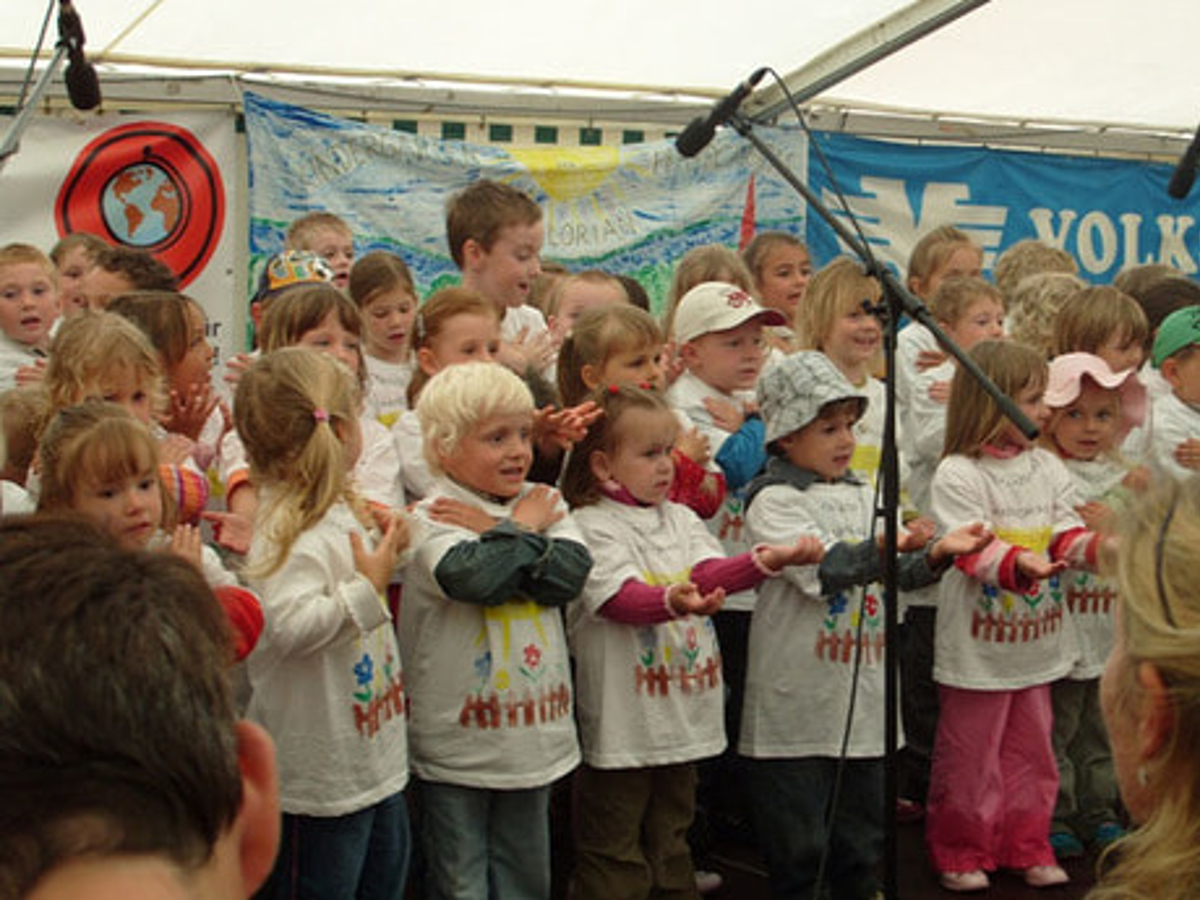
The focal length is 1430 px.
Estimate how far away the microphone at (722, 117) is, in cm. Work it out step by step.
Opposite edges: (678, 153), (769, 68)
Physical size across the line of sight ~ 31.3 cm
Size in pixels = sqrt((769 - 678)**2 + (153 - 68)**2) = 125 px
Distance from the camera = focal length * physical size / size in pixels = 1430 * 31.3 / 125 = 358.1 cm
